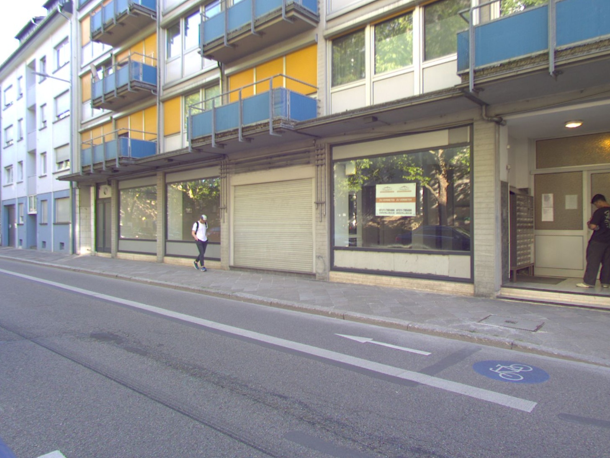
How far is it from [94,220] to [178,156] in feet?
29.4

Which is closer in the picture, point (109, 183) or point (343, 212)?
point (343, 212)

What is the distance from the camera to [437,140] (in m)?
8.53

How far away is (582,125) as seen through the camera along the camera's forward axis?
8.49 meters

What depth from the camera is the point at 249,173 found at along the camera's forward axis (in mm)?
12458

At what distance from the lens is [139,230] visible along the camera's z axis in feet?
63.1

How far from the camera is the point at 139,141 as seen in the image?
50.3ft

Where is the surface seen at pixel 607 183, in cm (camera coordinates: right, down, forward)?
(627, -91, 857)

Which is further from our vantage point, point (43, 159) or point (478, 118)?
point (43, 159)

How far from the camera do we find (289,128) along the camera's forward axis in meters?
9.65

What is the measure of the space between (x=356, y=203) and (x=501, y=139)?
4.68 m

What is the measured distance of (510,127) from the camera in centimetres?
837

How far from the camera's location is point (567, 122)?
787cm

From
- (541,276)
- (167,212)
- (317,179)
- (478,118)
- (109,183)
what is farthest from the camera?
(109,183)

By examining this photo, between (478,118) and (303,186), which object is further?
(303,186)

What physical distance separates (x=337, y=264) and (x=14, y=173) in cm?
2864

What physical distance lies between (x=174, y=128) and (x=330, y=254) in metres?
8.40

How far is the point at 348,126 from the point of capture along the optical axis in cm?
939

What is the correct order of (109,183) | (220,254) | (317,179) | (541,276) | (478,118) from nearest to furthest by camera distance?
(478,118), (541,276), (317,179), (220,254), (109,183)

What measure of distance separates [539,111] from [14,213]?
33.9m

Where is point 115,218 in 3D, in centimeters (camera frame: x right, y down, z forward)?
(-834, -47, 1845)

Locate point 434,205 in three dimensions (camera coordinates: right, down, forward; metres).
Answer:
(4.62, -0.80, 14.86)

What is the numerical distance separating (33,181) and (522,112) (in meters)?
28.2
